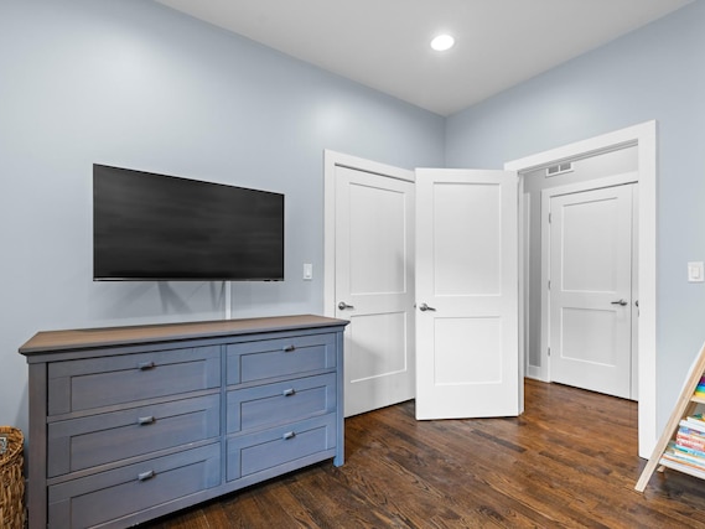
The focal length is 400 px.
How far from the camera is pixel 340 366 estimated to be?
7.77 feet

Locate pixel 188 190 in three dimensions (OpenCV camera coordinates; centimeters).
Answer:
(-86, -39, 216)

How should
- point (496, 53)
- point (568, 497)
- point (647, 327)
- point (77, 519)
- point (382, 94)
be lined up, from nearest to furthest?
point (77, 519) < point (568, 497) < point (647, 327) < point (496, 53) < point (382, 94)

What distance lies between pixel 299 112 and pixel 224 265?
4.29 feet

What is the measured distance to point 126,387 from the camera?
174cm

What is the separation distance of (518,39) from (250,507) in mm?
3190

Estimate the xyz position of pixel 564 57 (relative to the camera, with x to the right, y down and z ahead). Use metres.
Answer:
(1.53, -1.49, 2.83)

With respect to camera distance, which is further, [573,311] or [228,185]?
[573,311]

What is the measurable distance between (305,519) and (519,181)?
284 centimetres

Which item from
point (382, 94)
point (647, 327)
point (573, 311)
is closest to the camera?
point (647, 327)

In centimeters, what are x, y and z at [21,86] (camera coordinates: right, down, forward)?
(-159, -86, 201)

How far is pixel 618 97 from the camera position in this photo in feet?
8.39

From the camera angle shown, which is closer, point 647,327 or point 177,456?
point 177,456

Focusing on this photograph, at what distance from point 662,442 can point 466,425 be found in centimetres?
128

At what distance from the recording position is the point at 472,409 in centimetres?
314

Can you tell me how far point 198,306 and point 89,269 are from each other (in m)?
0.58

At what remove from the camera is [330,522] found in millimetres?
1839

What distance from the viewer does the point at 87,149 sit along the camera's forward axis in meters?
2.15

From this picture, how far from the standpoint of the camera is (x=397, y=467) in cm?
233

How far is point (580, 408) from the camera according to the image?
3.32 metres

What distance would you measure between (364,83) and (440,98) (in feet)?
2.35

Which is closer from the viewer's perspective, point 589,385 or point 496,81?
point 496,81

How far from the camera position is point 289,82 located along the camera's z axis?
2877 millimetres
